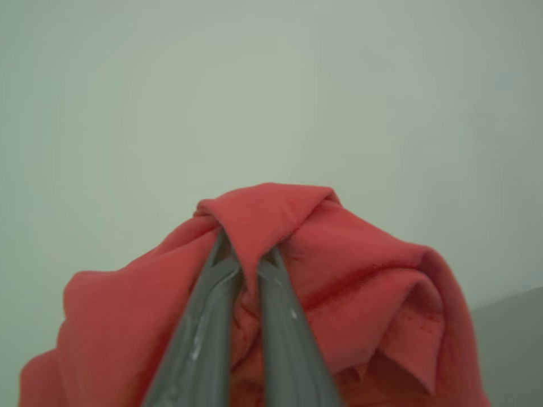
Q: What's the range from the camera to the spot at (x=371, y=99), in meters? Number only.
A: 0.776
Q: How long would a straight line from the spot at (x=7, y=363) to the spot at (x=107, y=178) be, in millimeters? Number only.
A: 379
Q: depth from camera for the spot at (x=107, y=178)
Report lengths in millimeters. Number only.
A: 496
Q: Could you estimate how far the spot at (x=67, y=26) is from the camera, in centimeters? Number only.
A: 47.2
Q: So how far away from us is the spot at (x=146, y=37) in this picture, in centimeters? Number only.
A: 54.0
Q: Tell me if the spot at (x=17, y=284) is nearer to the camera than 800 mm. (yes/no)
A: yes
